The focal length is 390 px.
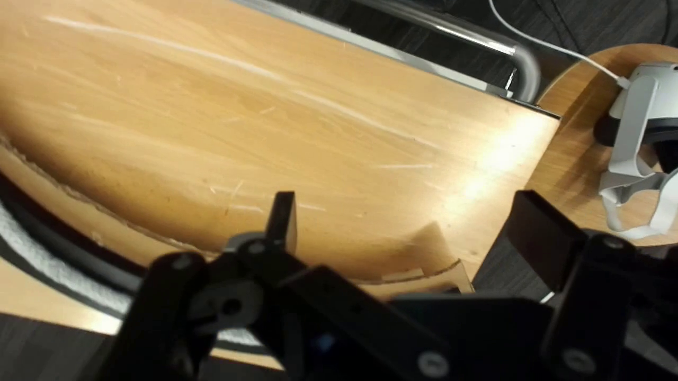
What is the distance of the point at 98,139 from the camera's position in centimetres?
42.1

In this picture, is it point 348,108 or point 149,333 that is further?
point 348,108

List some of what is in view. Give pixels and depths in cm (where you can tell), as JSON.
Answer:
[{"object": "rope", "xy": [55, 270]}, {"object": "table", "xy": [317, 143], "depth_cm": 43.5}]

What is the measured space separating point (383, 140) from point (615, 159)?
30.3cm

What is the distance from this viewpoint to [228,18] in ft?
1.251

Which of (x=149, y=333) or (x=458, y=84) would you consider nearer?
(x=149, y=333)

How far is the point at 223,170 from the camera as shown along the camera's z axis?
441 mm

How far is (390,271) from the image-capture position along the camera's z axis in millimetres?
507

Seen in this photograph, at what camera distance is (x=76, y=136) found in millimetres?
418

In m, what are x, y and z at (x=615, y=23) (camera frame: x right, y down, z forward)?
(0.916, -0.546, 1.297)

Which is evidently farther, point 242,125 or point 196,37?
point 242,125

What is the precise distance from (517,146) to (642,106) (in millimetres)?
179

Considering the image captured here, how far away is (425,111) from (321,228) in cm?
18.5

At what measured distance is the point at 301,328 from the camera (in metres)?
0.091

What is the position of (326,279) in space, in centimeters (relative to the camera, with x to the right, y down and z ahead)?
(-0.4, 2.3, 9.3)

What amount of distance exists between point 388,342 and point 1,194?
0.439 metres

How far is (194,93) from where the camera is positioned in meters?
0.408

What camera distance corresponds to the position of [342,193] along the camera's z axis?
0.460m
